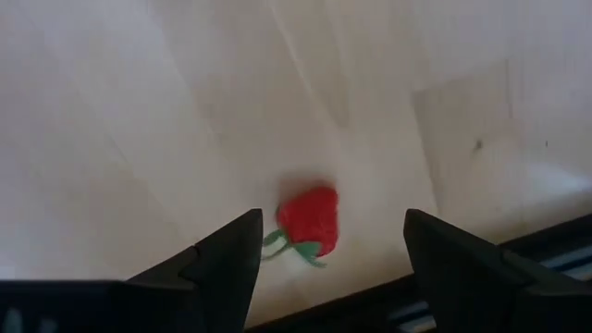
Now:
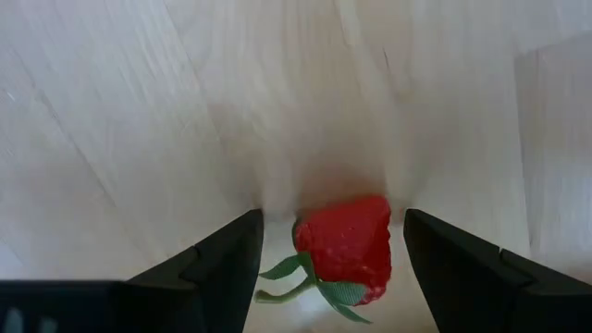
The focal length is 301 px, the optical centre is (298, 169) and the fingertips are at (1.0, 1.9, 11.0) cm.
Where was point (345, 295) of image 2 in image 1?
[310, 251]
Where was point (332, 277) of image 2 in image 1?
[301, 240]
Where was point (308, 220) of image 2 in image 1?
[285, 206]
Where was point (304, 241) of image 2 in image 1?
[284, 220]
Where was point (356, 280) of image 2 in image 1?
[314, 239]
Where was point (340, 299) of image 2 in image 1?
[307, 253]
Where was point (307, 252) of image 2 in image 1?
[285, 226]
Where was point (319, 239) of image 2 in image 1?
[292, 216]
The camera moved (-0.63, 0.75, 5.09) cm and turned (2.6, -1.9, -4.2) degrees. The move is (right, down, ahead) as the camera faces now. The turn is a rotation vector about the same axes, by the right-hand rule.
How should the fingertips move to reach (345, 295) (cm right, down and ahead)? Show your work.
Same point in image 1: (310, 251)
Lens distortion: small
Without the rotation = (310, 251) rotated by (-2.6, 1.9, 4.2) degrees = (314, 267)
Shift in x = 314 − 345 = -31 px
Pixels from centre = 314 − 298 = 16 px
Depth = (focal length × move right − pixels from centre × move ahead) / shift = (301 × (-0.63) − 16 × 5.09) / (-31) = (-189.63 − 81.44) / (-31) = -271.07 / (-31) = 8.7 cm
Right of the camera = (x − centre x) × depth / focal length = (345 − 298) × 8.7 / 301 = 1.4 cm
Down from the camera = (y − centre y) × depth / focal length = (295 − 169) × 8.7 / 301 = 3.6 cm
Offset = (right, down, depth) − fingertips = (1.4, 3.6, 8.7) − (1.0, 1.9, 11.0) = (0.4, 1.7, -2.3) cm
Between the fingers? maybe
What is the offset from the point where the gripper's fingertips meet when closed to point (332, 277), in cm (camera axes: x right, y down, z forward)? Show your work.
Same point in image 1: (301, 240)
Lens distortion: small
Without the rotation = (301, 240) rotated by (-2.6, 1.9, 4.2) degrees = (305, 255)
Shift in x = 305 − 332 = -27 px
Pixels from centre = 305 − 298 = 7 px
Depth = (focal length × move right − pixels from centre × move ahead) / shift = (301 × (-0.63) − 7 × 5.09) / (-27) = (-189.63 − 35.63) / (-27) = -225.26 / (-27) = 8.3 cm
Right of the camera = (x − centre x) × depth / focal length = (332 − 298) × 8.3 / 301 = 0.9 cm
Down from the camera = (y − centre y) × depth / focal length = (277 − 169) × 8.3 / 301 = 3.0 cm
Offset = (right, down, depth) − fingertips = (0.9, 3.0, 8.3) − (1.0, 1.9, 11.0) = (-0.1, 1.1, -2.7) cm
Between the fingers? maybe
